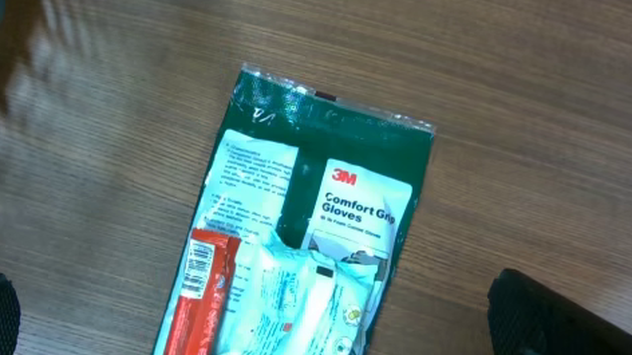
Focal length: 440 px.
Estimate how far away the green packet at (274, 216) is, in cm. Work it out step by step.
Real size ≈ 13.9 cm
Edges: (201, 193), (398, 257)
Size in the image = √((398 - 201)² + (257 - 193)²) = 207 px
Distance from the camera = focal length × real size / size in the image = 440 × 13.9 / 207 = 29.5 cm
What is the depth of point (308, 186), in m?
0.293
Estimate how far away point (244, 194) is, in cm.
29.1
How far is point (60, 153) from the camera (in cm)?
29.6
